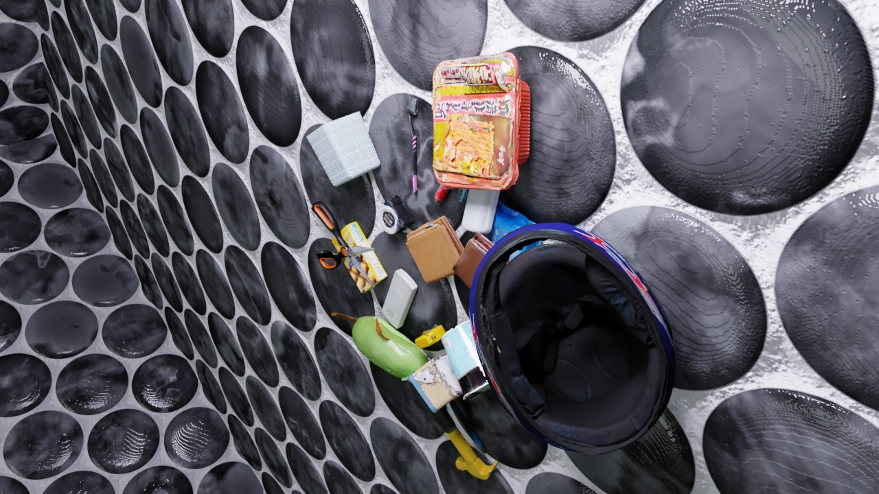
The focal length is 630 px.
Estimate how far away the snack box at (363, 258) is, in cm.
137.7
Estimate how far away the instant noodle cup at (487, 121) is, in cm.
90.7
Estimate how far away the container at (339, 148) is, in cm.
120.9
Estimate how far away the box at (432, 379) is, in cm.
120.8
